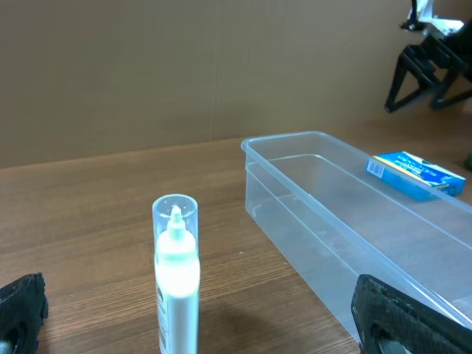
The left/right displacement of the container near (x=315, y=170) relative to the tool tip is 6 inches to the right.
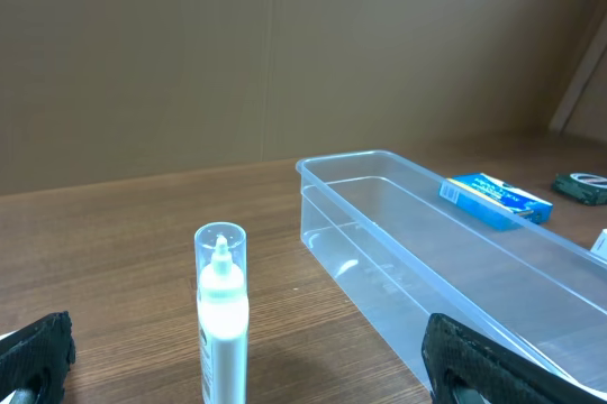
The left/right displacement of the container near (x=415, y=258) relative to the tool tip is 4 inches to the right.
